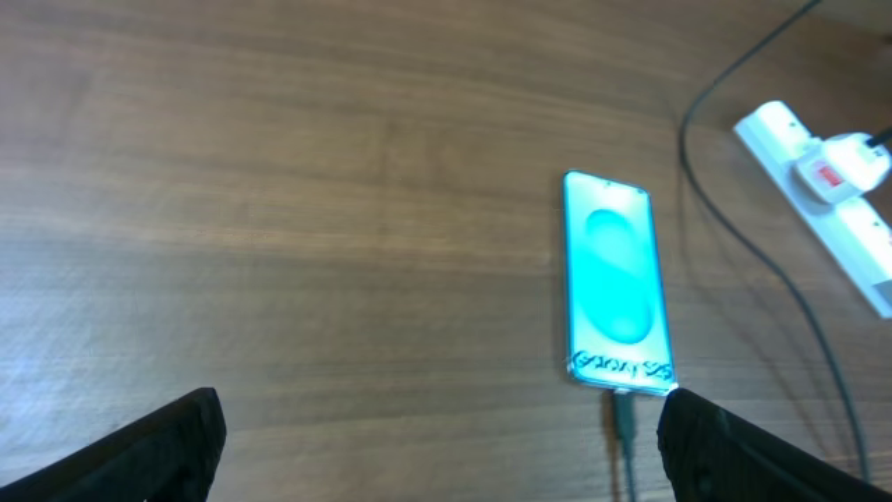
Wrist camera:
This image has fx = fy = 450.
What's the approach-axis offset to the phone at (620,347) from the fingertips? 146 mm
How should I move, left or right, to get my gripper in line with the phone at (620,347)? Right
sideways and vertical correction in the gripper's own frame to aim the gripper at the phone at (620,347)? 104 mm to the right / 98 mm down
